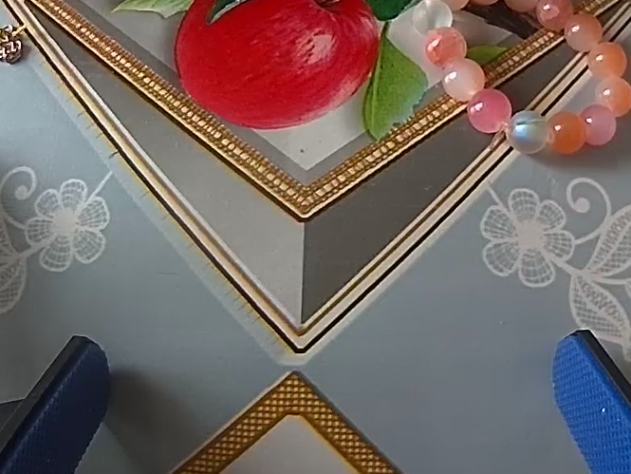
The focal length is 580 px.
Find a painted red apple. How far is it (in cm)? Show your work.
Position in the image: (288, 53)
Edge pixels: (176, 41), (375, 59)
Span in pixels = √((375 - 176)² + (59 - 41)²) = 200 px
Real span ≈ 5.0 cm
Depth = focal length · real span / span in pixels = 580 · 5.0 / 200 = 14.5 cm
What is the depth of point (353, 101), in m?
0.13
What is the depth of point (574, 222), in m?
0.12
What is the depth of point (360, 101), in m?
0.13
